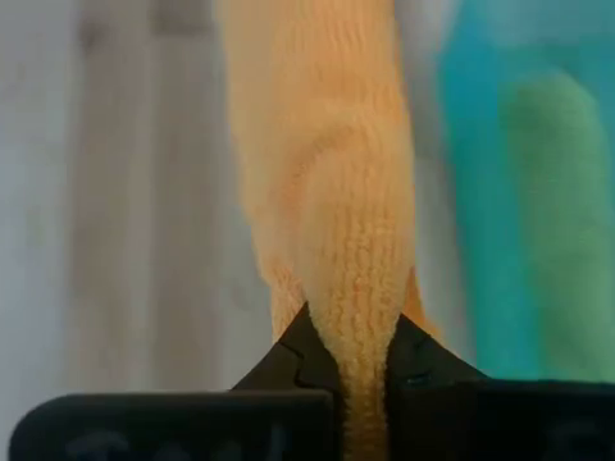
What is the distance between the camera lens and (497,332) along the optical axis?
0.220 m

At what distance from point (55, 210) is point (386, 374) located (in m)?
0.239

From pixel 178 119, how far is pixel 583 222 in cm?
22.4

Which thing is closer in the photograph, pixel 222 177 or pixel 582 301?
pixel 582 301

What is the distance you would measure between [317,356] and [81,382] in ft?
0.684

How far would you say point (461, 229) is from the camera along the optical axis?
24.4 centimetres

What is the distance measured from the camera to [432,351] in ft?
0.232

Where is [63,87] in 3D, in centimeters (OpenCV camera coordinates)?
(-15.3, -9.0, 25.4)

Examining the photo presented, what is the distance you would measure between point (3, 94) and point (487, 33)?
0.311 meters

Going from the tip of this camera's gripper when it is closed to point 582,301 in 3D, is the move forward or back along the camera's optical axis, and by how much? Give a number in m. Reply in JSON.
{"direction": "forward", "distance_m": 0.082}

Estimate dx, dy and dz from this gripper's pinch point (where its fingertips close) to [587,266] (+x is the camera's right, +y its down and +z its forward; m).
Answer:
(0.121, -0.002, 0.084)

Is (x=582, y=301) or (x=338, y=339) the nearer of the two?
(x=338, y=339)

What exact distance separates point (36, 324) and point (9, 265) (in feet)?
0.126

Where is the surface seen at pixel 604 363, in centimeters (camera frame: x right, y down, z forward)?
(13.0, 5.8, 18.5)

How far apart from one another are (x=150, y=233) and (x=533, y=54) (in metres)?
0.265

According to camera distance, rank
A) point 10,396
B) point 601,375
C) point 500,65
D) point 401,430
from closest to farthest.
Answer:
point 401,430 < point 601,375 < point 10,396 < point 500,65

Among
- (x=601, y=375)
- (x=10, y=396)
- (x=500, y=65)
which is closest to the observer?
(x=601, y=375)

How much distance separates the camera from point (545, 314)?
7.82 inches

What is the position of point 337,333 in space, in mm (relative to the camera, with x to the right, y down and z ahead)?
(5, 19, 76)

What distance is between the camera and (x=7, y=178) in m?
0.242

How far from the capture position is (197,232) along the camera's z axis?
0.240 meters

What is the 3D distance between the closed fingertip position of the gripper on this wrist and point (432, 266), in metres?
0.147

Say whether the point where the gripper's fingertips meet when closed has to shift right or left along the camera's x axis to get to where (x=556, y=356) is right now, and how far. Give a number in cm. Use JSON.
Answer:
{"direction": "right", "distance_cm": 10.7}

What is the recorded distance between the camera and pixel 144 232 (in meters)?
0.239

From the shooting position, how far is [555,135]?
20.8cm

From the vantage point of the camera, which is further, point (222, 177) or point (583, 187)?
point (222, 177)

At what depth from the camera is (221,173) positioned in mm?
248
